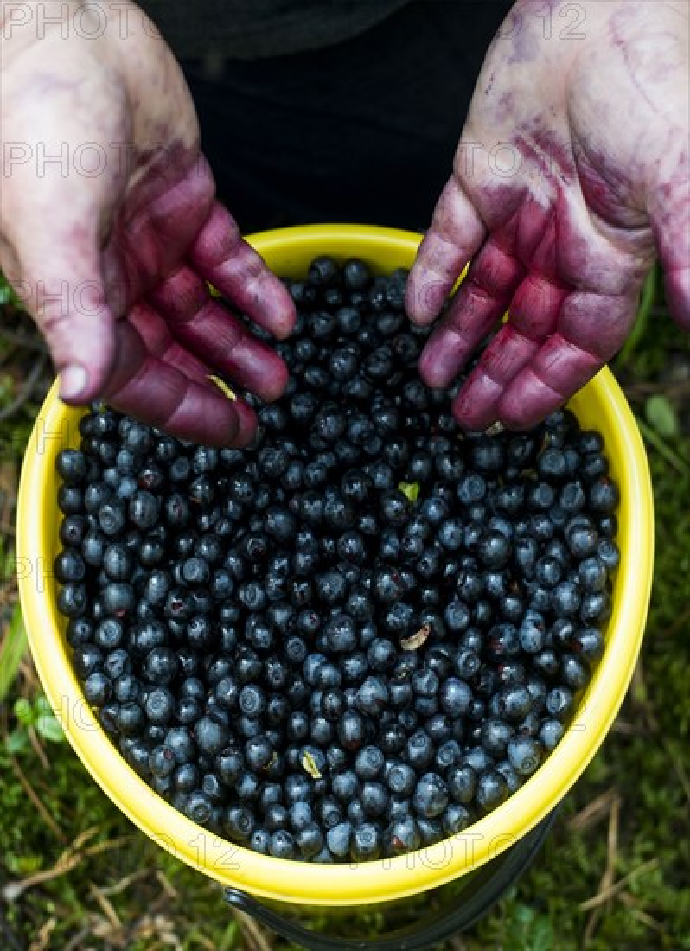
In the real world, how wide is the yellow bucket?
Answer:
22.9 cm
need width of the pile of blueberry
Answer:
19.5 cm
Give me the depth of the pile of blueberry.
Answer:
62.5 cm
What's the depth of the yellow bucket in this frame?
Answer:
59.6 cm
